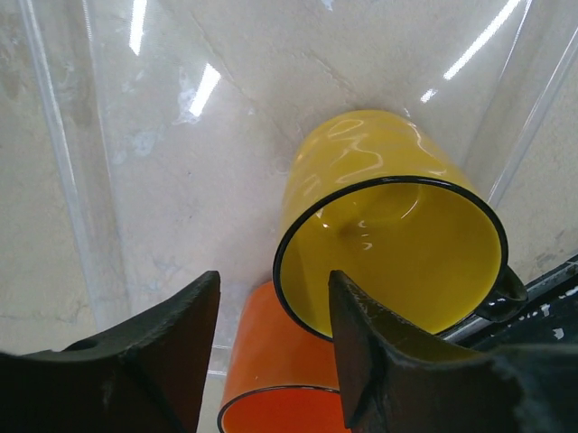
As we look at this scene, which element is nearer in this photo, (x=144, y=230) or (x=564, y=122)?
(x=564, y=122)

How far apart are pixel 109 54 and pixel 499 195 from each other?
9.14 inches

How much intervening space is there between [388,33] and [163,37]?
0.363 ft

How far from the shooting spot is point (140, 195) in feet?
0.723

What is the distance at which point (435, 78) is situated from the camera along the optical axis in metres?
0.177

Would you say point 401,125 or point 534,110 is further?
point 534,110

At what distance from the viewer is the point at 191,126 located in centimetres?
19.6

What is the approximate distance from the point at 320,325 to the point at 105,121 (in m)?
0.161

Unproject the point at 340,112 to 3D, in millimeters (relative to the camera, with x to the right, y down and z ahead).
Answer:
(25, -58, 188)

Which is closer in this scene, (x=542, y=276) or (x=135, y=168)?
(x=135, y=168)

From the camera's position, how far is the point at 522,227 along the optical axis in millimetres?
223

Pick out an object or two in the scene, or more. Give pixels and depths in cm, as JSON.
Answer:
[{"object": "orange-red mug", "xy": [280, 361], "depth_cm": 18.3}, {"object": "yellow mug", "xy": [388, 225], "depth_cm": 21.1}]

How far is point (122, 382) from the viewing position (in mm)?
59

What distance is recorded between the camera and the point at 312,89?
183mm

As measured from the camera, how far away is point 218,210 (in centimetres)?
22.4

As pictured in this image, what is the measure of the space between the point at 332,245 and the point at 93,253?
17.0 centimetres

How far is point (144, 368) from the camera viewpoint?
6.7 centimetres

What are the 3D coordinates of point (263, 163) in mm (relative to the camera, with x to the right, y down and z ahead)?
(-18, -33, 206)
